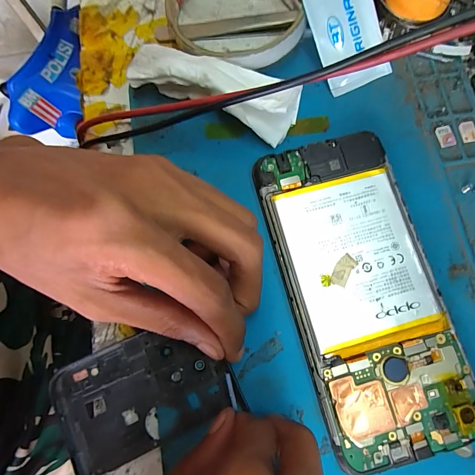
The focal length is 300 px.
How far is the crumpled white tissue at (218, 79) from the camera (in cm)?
16.3
